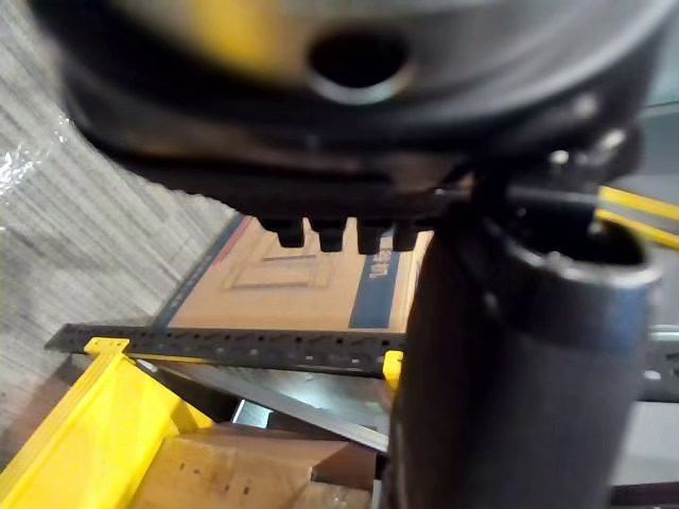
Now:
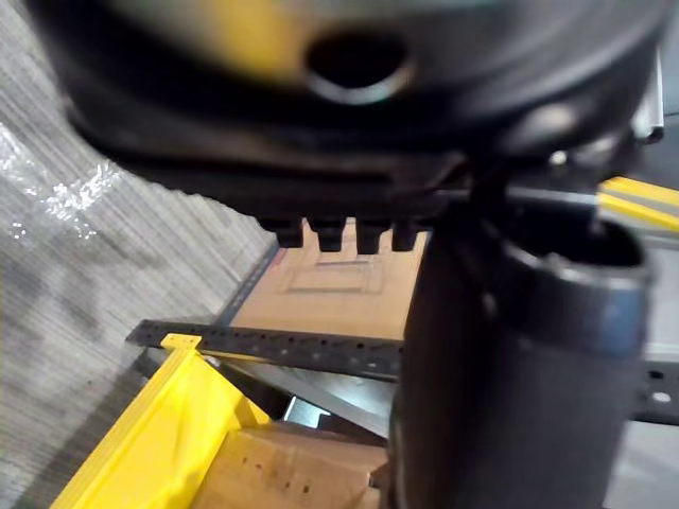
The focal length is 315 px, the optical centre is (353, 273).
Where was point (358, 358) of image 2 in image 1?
[296, 353]
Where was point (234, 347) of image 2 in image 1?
[166, 348]
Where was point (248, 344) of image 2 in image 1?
[181, 344]
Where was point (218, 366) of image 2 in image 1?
[154, 371]
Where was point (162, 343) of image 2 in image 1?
[86, 348]
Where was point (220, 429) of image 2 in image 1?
[155, 436]
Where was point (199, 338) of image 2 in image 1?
[127, 341]
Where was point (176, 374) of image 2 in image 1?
[102, 381]
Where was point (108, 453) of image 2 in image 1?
[25, 468]
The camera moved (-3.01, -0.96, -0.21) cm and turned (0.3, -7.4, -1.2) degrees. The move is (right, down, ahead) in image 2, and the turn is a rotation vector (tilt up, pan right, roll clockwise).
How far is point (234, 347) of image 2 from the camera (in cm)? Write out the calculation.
In image 1: (166, 348)
Lens distortion: small
Without the rotation = (166, 348) rotated by (-0.3, 7.4, 1.2) degrees = (216, 342)
Parallax in x = 216 - 234 = -18 px
Pixels from centre = 216 - 353 = -137 px
Depth = (focal length * move right - pixels from centre * move ahead) / parallax = (315 * (-3.01) - (-137) * (-0.21)) / (-18) = (-948.15 - 28.77) / (-18) = -976.92 / (-18) = 54.3 cm
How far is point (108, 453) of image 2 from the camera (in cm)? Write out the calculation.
In image 1: (25, 468)
Lens distortion: too large to triangulate
Estimated depth ≈ 50.0 cm
